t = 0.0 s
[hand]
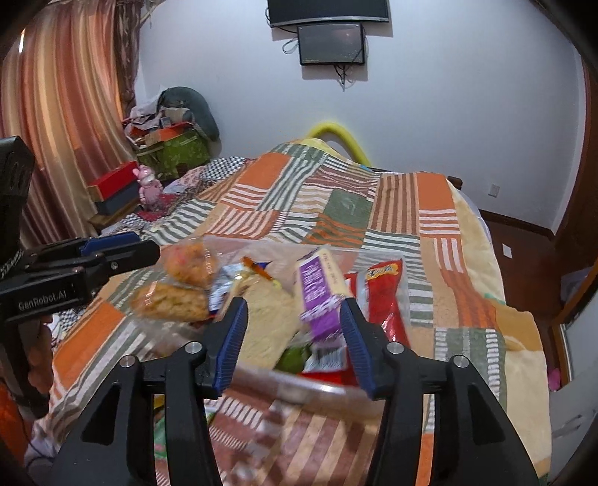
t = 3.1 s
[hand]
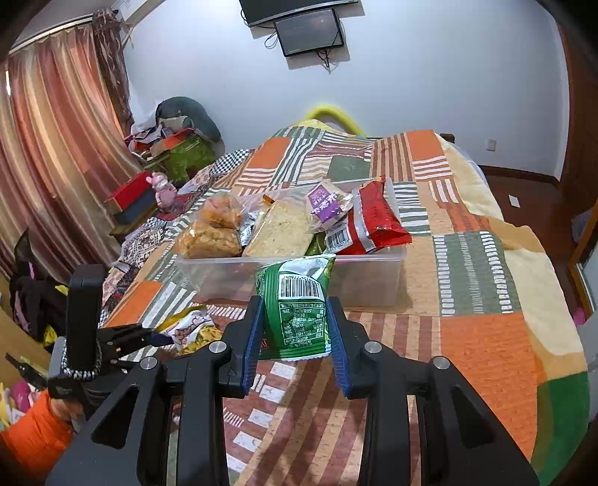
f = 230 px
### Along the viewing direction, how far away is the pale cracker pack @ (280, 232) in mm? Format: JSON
{"value_mm": 237}

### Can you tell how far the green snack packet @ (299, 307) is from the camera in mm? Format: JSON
{"value_mm": 112}

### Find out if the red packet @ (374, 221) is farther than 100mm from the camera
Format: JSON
{"value": true}

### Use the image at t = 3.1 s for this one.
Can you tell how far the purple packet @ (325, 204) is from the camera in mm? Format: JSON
{"value_mm": 209}

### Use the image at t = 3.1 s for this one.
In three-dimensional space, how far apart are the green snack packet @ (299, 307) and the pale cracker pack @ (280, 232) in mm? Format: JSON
{"value_mm": 134}

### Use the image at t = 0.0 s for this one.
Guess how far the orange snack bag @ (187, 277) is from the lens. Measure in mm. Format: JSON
{"value_mm": 215}

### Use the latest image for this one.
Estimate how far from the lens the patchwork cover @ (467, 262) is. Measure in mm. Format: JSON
{"value_mm": 210}

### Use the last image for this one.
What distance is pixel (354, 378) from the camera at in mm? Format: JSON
{"value_mm": 65}

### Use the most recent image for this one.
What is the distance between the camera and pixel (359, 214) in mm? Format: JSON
{"value_mm": 198}

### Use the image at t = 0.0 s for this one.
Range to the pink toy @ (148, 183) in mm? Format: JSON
{"value_mm": 920}

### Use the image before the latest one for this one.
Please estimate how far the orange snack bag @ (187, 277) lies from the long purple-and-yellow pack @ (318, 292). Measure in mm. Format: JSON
{"value_mm": 133}

